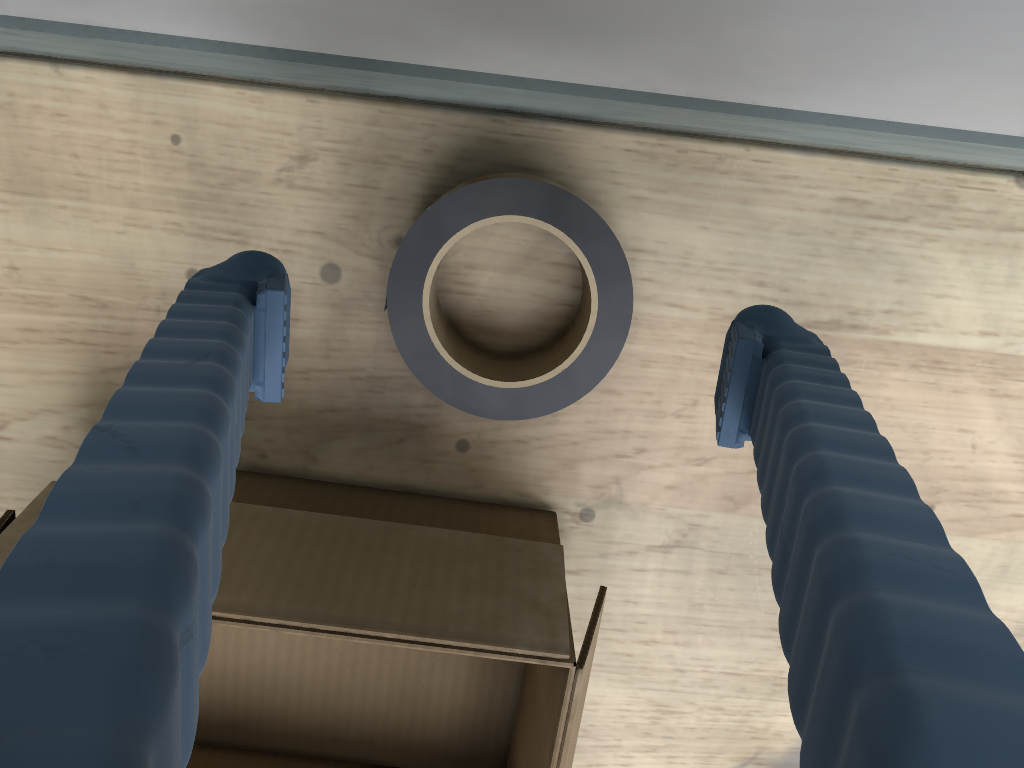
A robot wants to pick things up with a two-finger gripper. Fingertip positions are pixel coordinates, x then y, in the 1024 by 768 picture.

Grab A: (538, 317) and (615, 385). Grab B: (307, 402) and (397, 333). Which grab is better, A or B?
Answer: A

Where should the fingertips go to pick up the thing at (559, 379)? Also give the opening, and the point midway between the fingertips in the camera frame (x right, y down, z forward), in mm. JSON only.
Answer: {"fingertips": [[559, 291], [646, 289]], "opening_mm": 44, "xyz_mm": [45, -47, 413]}

